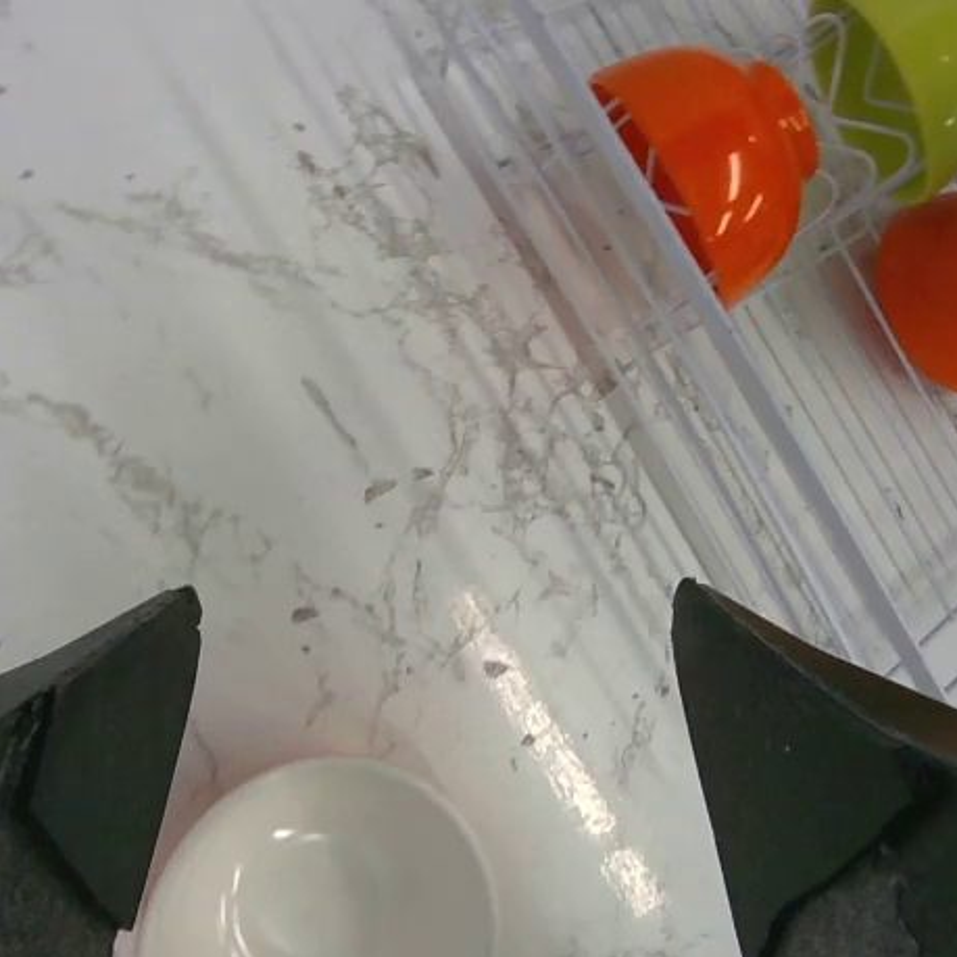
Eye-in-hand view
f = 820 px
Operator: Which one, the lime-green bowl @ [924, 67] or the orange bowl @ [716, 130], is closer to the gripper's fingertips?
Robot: the orange bowl
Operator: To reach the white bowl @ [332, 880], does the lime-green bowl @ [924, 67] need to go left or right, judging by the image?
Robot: left
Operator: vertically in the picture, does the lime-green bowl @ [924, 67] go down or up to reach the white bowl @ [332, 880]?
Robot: down
